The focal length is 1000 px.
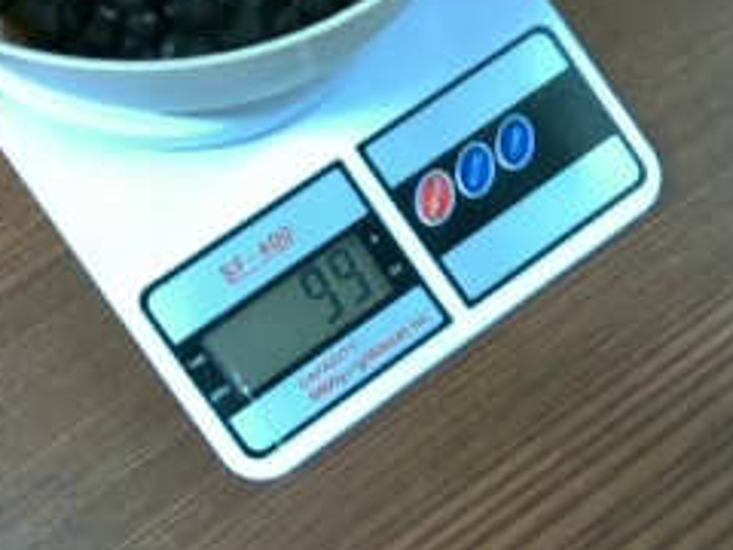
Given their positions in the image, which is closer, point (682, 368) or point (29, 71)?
point (29, 71)

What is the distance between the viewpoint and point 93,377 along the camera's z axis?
0.286 m

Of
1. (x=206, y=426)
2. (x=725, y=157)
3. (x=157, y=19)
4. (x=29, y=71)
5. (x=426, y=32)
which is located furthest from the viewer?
(x=725, y=157)

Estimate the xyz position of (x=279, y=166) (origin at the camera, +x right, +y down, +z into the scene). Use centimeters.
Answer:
(-2.3, -2.9, 27.7)

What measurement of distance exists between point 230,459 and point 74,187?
8.5cm

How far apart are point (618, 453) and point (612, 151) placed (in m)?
0.088

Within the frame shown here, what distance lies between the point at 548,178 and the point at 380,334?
0.217 ft

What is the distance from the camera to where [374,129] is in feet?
0.921

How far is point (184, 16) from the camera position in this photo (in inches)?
9.57

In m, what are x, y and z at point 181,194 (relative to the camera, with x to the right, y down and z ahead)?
(-0.050, -0.022, 0.274)

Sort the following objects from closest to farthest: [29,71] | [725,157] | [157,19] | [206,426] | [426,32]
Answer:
[29,71]
[157,19]
[206,426]
[426,32]
[725,157]

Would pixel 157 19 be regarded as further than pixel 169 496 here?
No

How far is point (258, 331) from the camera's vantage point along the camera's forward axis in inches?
10.64

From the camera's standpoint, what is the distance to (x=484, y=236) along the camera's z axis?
280 mm

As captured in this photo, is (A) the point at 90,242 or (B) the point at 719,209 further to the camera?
(B) the point at 719,209

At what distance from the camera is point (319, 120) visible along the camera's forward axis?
28.0 cm

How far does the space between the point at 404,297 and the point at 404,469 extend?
0.050 meters

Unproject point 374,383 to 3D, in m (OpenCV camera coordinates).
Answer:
(0.002, 0.030, 0.272)

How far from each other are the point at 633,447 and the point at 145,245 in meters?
0.151

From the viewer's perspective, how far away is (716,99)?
1.021 ft

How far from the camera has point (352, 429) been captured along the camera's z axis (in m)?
0.285

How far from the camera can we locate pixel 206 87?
8.56 inches

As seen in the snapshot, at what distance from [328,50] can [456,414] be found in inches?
4.59
